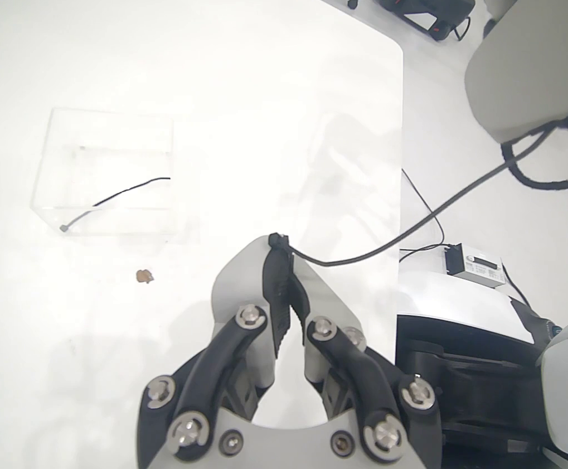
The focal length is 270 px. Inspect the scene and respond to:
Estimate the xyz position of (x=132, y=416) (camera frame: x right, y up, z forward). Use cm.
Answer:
(-10.7, -12.9, 17.4)

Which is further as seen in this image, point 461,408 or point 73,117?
point 461,408

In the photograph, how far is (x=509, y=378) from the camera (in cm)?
60.2

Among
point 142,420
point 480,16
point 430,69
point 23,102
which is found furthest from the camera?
point 480,16

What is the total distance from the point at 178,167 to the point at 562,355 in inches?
20.99

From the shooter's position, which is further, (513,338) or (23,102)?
(513,338)

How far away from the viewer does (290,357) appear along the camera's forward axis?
0.734 ft

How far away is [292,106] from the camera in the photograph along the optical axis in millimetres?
354

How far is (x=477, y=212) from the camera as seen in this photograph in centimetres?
136.6

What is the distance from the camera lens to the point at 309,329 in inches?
3.22

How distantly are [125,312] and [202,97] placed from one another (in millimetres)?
246

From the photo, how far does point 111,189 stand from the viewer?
23.8cm

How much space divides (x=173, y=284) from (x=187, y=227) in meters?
0.054

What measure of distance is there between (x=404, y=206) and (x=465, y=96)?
46.60 inches

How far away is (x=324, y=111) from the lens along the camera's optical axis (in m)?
0.368

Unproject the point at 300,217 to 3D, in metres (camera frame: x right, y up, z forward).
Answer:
(0.018, 0.018, 0.287)

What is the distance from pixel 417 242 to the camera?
1155mm
